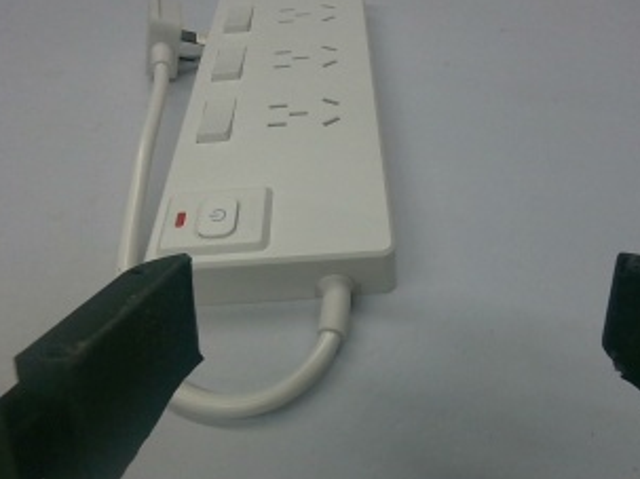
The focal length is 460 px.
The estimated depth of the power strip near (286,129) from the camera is 19.5 cm.
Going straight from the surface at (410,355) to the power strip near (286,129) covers 10.5 cm.
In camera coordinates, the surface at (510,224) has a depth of 18.3 cm.
